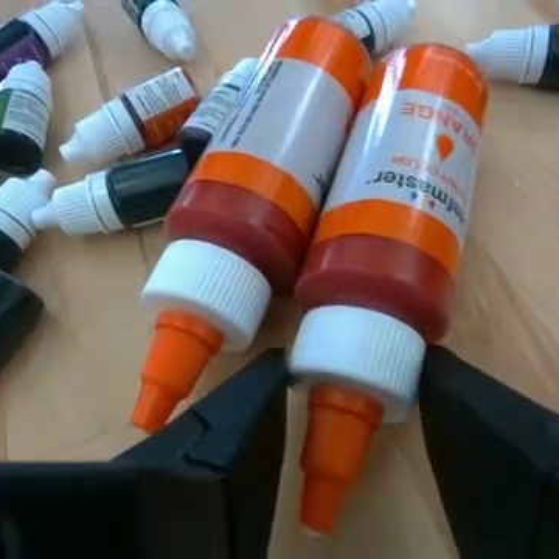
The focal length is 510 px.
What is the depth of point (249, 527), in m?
0.070
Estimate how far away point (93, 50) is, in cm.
20.9
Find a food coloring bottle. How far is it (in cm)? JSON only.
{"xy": [381, 263], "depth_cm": 9.9}
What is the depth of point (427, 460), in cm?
11.1
